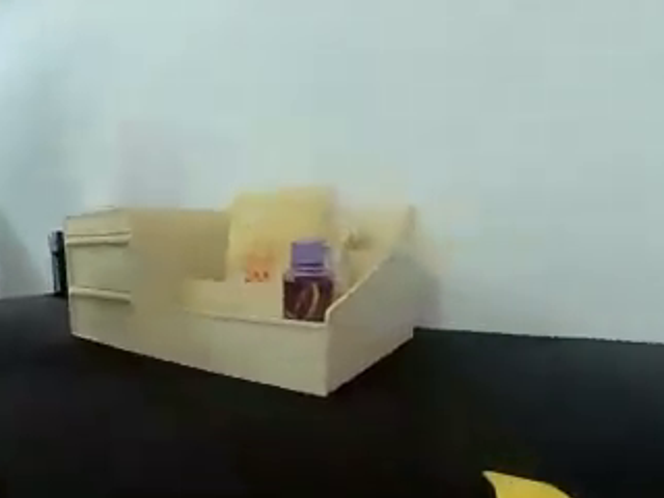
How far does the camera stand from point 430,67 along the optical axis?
1.722ft

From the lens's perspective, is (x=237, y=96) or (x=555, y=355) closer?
(x=555, y=355)

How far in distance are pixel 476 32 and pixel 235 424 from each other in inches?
20.40

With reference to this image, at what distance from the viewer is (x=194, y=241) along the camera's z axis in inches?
18.28

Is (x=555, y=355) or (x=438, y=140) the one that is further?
(x=438, y=140)

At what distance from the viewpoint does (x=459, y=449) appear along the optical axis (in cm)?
21.4

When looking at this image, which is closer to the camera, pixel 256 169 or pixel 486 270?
pixel 486 270

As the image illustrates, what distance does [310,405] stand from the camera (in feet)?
0.935

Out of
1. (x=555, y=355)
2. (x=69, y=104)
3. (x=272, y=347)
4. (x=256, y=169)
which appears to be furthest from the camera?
(x=69, y=104)

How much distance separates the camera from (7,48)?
109.9 cm

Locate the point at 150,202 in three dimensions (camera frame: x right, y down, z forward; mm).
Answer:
(-333, -91, 763)

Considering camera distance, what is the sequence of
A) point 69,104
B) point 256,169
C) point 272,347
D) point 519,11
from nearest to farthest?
point 272,347 → point 519,11 → point 256,169 → point 69,104

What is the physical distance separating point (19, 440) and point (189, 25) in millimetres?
743

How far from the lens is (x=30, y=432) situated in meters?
0.196

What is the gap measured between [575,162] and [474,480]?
0.405m

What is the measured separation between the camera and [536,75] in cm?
46.4

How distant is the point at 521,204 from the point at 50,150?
1059 millimetres

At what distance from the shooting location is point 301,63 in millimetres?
608

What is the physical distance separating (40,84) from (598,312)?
4.400ft

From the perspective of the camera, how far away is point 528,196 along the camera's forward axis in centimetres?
48.2

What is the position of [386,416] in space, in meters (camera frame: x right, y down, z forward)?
(0.038, 0.105, 0.266)

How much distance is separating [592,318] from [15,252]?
138.6 centimetres

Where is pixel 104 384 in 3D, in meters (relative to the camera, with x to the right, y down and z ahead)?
(-0.175, 0.106, 0.298)
